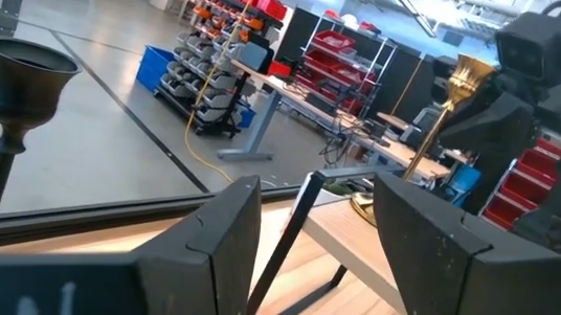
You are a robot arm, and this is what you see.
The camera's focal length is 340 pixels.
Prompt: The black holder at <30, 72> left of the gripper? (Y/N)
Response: Y.

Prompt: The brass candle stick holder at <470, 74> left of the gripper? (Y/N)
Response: N.

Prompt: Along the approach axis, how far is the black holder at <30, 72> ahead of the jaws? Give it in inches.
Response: 1.3 in.

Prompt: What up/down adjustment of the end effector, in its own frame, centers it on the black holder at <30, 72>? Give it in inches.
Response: 1.2 in up.

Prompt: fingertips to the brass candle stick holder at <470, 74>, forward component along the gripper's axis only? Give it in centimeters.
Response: 18.3 cm.

